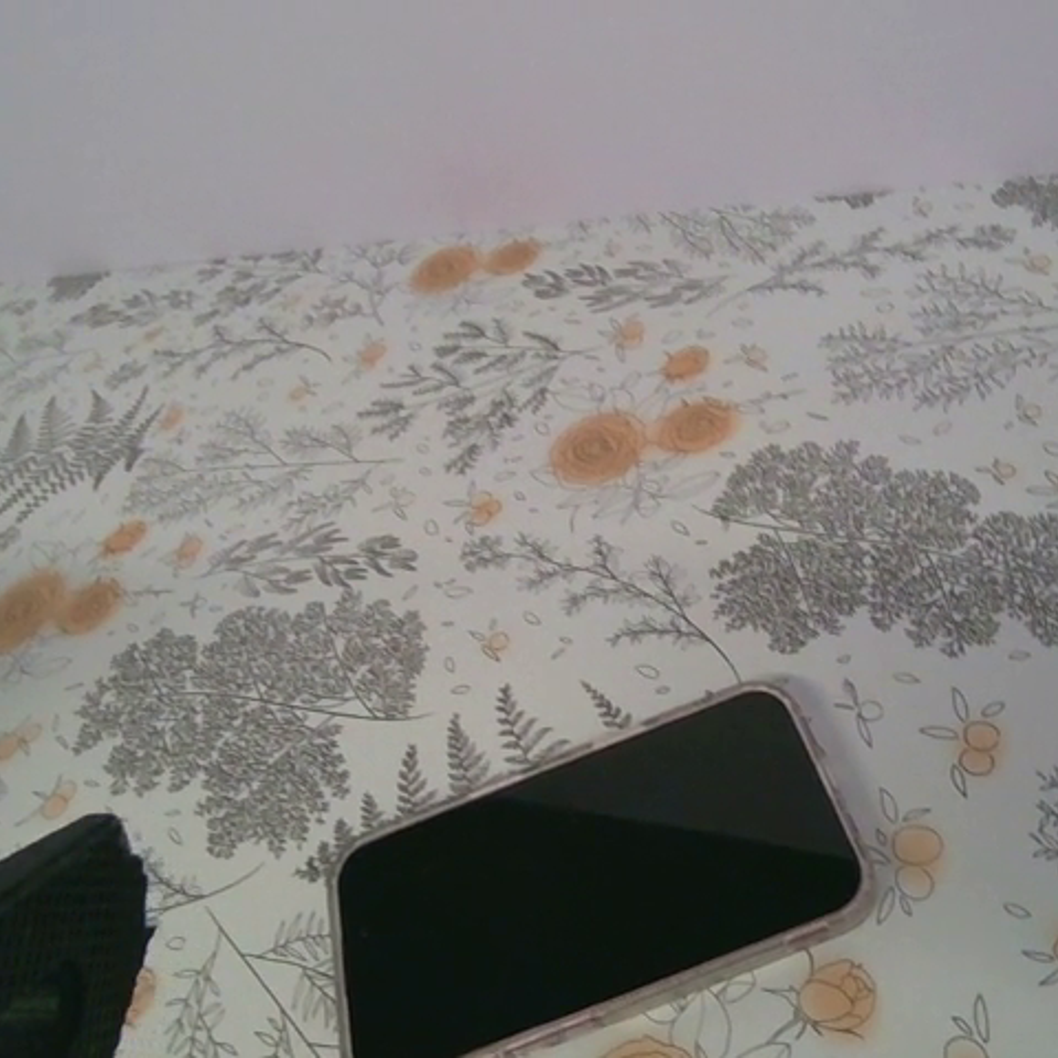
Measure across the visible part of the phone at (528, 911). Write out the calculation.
Actual span: about 14.9 cm
Edge pixels: (338, 987), (832, 792)
Apparent span = sqrt((832 - 338)^2 + (987 - 792)^2) = 531 px
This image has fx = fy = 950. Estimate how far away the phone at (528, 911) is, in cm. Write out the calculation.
Depth = focal length * actual span / apparent span = 950 * 14.9 / 531 = 26.7 cm
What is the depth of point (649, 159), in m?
0.459
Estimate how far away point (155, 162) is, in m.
0.550
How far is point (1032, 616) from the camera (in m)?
0.284
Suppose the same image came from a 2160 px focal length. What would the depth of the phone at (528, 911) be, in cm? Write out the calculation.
Depth = focal length * actual span / apparent span = 2160 * 14.9 / 531 = 60.6 cm
